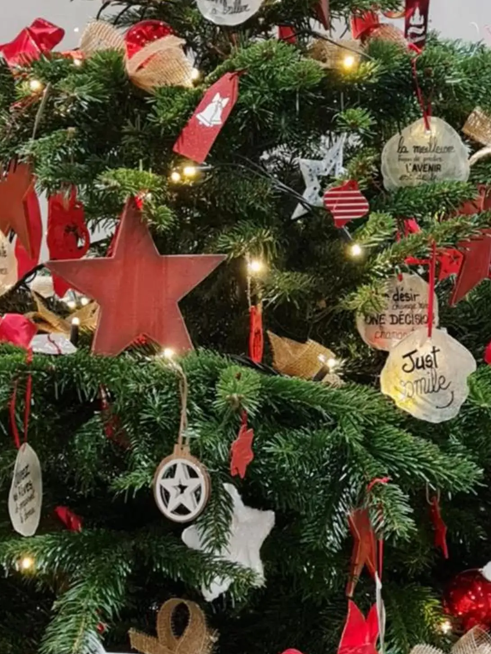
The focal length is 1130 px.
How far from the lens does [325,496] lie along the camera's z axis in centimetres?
91

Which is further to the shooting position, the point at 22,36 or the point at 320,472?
the point at 22,36

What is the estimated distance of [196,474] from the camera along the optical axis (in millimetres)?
865

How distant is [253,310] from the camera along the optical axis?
99cm

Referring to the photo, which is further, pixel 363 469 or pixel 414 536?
pixel 414 536

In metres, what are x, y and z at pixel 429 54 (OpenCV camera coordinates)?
(0.17, -0.25, 1.07)

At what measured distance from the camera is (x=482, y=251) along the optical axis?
102cm

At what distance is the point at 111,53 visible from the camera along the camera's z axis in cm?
104

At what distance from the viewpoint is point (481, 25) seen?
6.92 ft

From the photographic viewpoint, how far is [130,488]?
998 mm

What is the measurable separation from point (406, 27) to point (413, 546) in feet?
1.72

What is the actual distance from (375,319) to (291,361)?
0.08 meters

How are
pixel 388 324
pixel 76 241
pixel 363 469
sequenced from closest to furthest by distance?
pixel 363 469 < pixel 388 324 < pixel 76 241

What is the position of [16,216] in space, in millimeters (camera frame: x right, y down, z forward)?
(-217, -104, 1106)

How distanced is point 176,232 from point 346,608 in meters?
0.39

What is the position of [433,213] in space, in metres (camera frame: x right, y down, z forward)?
(0.17, -0.10, 1.02)

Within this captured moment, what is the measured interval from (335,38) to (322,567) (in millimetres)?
542

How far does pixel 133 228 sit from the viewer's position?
2.99 ft

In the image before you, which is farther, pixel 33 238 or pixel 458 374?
pixel 33 238

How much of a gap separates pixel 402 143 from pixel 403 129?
1.0 inches

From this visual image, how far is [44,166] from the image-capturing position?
3.33ft

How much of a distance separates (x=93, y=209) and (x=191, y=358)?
22 cm

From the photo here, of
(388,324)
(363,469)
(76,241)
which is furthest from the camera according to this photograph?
(76,241)
